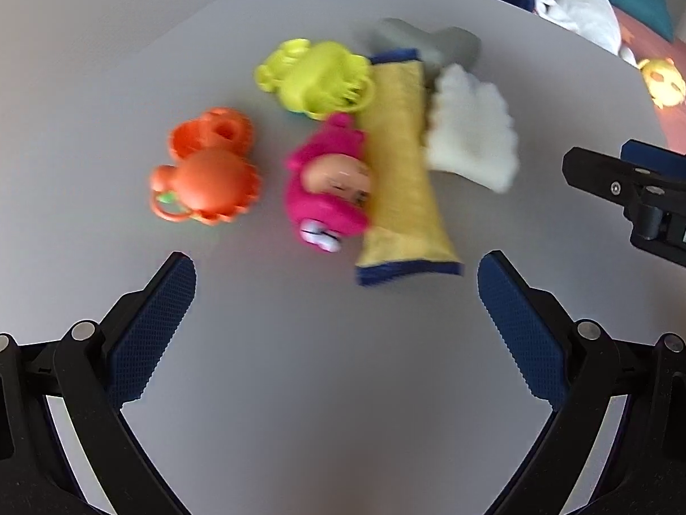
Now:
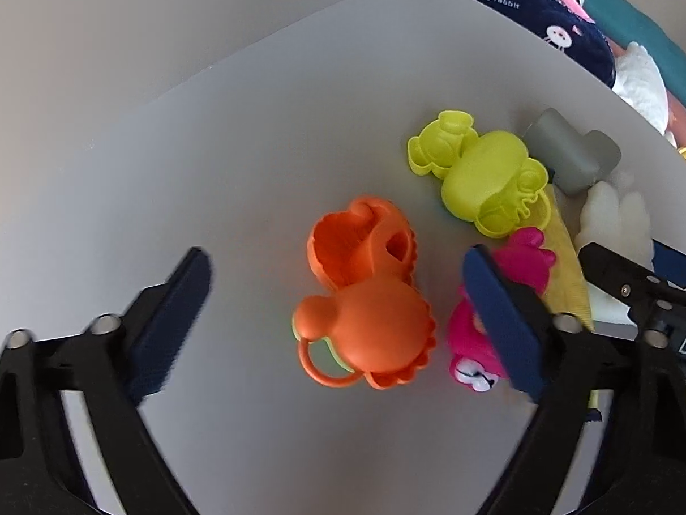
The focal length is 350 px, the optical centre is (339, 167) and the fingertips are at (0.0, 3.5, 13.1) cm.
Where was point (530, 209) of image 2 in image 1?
[358, 94]
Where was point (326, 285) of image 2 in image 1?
[181, 164]
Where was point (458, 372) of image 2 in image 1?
[303, 232]
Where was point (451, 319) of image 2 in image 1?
[286, 185]
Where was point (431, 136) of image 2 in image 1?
[276, 63]
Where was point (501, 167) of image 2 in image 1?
[315, 65]
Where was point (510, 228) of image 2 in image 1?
[335, 110]
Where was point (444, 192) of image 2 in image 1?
[280, 96]
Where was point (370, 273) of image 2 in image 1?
[203, 147]
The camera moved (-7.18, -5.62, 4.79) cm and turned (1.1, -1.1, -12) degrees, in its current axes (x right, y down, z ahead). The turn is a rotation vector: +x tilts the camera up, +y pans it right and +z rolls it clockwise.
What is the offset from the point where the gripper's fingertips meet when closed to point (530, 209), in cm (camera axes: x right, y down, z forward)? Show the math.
Same point in image 1: (358, 94)
Lens distortion: too large to triangulate
Depth by eye ≈ 15.4 cm
Right of the camera ≈ 9.4 cm
Down from the camera ≈ 2.1 cm
From the fingertips = (right, down, depth) - fingertips = (9.4, 2.1, 15.4) - (0.0, 3.5, 13.1) = (9.4, -1.4, 2.3) cm
Would the fingertips close on that exact spot? no
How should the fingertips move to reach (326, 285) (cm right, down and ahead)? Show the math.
Same point in image 1: (181, 164)
Lens distortion: small
With the camera's turn undone = (181, 164) rotated by (-1.1, 1.1, 12) degrees = (192, 139)
Disparity in y = 139 - 285 = -146 px
Pixels from centre = 139 - 167 = -28 px
Depth = (focal length × move down - pixels from centre × move ahead) / disparity = (350 × (-5.62) - (-28) × 4.79) / (-146) = (-1967 - (-134.12)) / (-146) = -1832.88 / (-146) = 12.6 cm
Right of the camera ≈ -0.5 cm
Down from the camera ≈ 4.4 cm
From the fingertips = (right, down, depth) - fingertips = (-0.5, 4.4, 12.6) - (0.0, 3.5, 13.1) = (-0.5, 0.9, -0.5) cm
Would the fingertips close on that exact spot? yes
